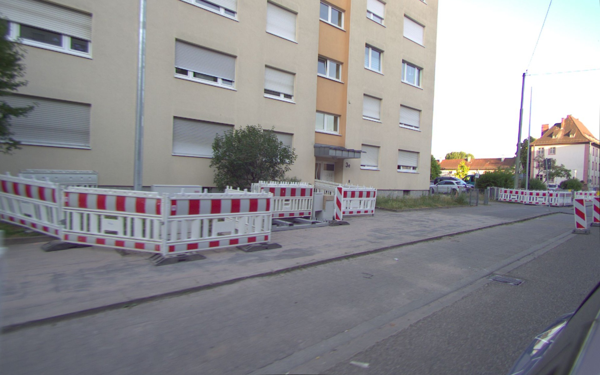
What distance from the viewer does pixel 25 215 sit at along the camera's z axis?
6145mm

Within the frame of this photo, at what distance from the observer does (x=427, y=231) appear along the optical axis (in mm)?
9006

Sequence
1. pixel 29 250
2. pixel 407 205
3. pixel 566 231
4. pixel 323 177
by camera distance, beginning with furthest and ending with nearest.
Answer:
pixel 323 177 > pixel 407 205 > pixel 566 231 > pixel 29 250

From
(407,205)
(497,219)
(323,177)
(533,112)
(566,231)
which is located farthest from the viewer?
(533,112)

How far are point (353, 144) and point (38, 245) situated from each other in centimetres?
1419

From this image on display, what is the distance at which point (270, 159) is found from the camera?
11.4m

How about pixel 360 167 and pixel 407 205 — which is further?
pixel 360 167

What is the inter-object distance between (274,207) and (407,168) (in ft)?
52.8

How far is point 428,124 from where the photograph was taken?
2146 centimetres

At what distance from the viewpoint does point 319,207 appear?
10305mm

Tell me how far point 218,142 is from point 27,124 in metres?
5.56

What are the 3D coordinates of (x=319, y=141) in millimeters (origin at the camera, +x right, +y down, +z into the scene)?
(1195, -2106, 16018)

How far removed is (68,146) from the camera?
9.58m

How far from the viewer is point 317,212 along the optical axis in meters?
10.7

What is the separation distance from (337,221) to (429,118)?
50.2 feet

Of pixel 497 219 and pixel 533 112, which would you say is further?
pixel 533 112

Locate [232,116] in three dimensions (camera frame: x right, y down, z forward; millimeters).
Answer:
(-2629, -2686, 12782)

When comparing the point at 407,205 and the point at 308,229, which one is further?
the point at 407,205

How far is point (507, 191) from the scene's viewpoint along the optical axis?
25.6m

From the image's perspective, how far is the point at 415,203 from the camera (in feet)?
53.4

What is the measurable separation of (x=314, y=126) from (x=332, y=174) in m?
3.49

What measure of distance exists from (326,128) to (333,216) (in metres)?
8.47

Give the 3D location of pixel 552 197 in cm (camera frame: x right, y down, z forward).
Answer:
(1932, 95, 2339)
